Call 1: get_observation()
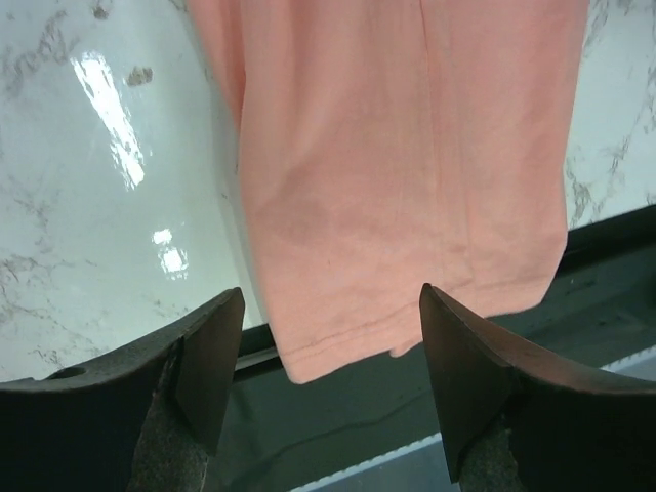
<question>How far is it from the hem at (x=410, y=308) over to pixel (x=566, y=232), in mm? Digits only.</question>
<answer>112</answer>
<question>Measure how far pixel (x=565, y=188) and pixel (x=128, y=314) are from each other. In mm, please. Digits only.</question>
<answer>271</answer>
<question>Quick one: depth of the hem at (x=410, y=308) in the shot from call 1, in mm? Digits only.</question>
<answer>245</answer>
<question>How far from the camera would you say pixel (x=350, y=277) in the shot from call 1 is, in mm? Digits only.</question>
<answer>228</answer>
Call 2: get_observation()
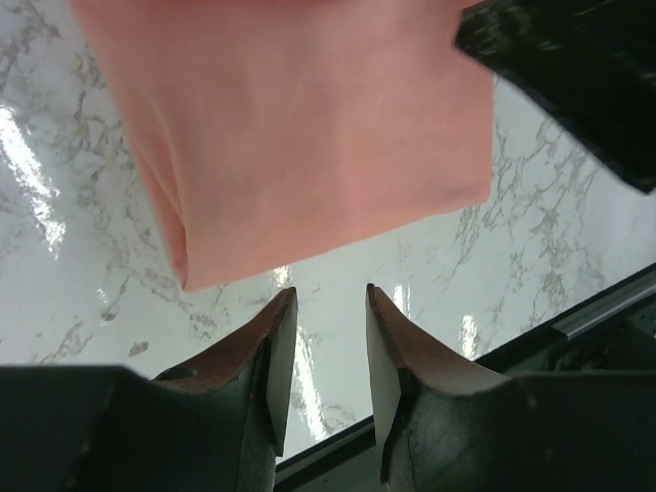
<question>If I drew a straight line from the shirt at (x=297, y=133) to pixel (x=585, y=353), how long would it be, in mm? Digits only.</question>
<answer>418</answer>
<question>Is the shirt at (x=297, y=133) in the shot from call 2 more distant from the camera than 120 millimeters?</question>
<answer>Yes</answer>
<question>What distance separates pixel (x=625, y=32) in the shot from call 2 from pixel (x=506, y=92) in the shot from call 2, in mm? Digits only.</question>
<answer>169</answer>
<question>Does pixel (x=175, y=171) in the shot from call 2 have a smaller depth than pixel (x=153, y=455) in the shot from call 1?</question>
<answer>No</answer>
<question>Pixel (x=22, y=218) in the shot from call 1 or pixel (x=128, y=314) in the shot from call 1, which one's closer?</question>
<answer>pixel (x=22, y=218) in the shot from call 1</answer>
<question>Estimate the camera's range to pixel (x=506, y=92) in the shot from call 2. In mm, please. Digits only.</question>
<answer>263</answer>
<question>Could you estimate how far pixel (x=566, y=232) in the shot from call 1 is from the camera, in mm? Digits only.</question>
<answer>255</answer>
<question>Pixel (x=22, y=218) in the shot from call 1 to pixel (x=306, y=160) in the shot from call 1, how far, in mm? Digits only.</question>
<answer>130</answer>
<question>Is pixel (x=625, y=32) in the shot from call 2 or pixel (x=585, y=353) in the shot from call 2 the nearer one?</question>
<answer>pixel (x=625, y=32) in the shot from call 2</answer>
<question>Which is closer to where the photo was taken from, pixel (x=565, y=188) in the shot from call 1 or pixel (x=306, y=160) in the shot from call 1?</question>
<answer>pixel (x=306, y=160) in the shot from call 1</answer>
